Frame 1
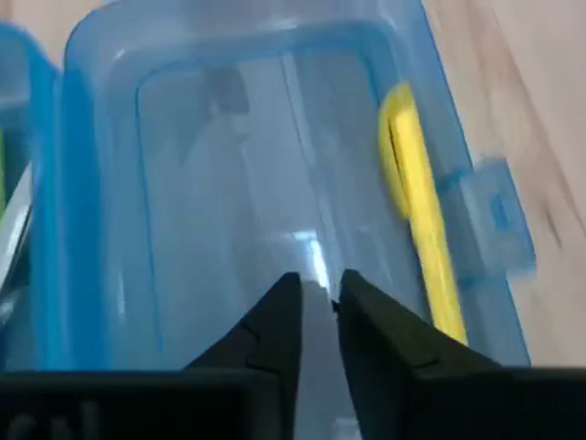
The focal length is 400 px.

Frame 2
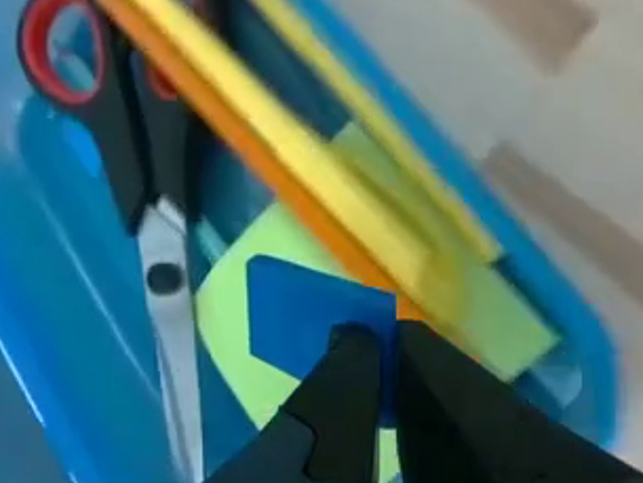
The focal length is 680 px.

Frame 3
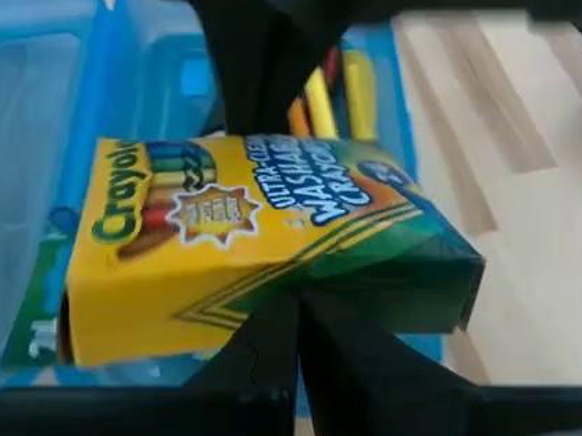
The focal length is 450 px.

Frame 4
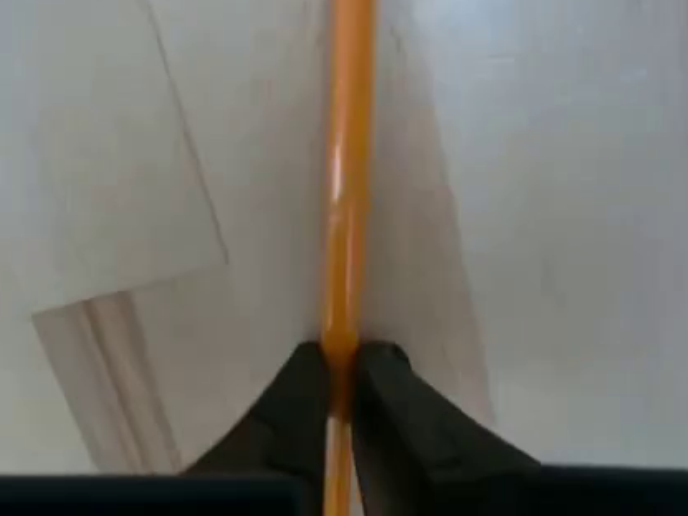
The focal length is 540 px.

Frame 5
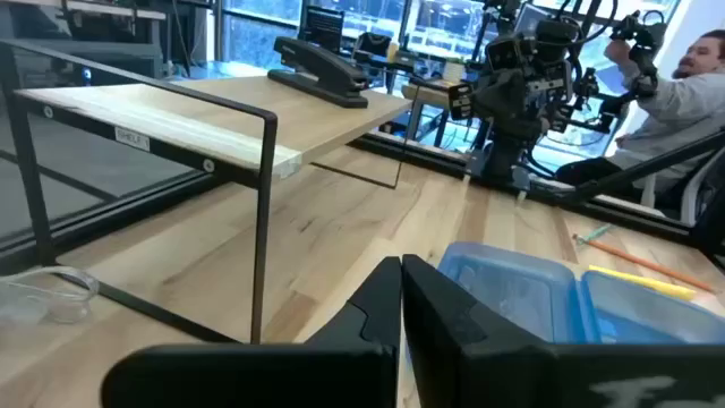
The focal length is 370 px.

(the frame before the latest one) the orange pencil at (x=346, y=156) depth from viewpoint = 9 centimetres
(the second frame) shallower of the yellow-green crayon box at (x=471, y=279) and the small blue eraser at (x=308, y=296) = the small blue eraser
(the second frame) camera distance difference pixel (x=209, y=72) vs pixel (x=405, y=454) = 9 centimetres
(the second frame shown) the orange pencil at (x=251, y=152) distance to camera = 17 centimetres
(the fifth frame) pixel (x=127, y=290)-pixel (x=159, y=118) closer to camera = pixel (x=159, y=118)
